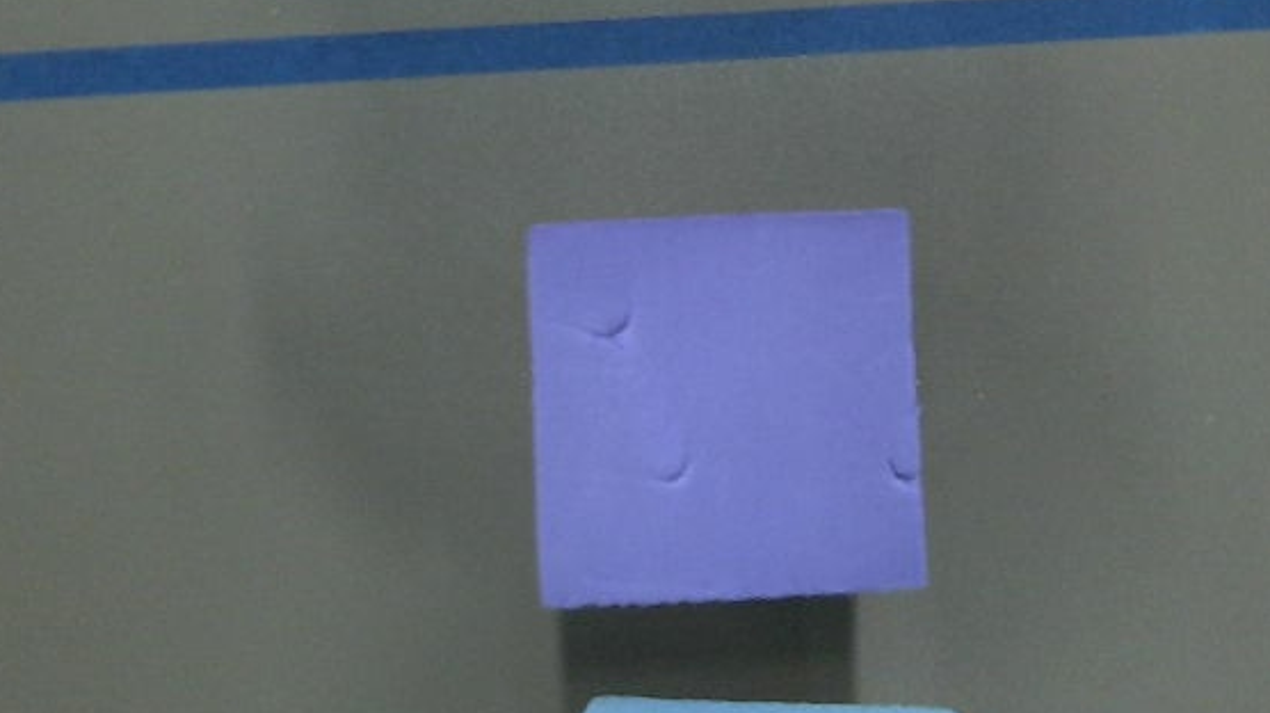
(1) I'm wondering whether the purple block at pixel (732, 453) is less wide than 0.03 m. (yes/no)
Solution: no
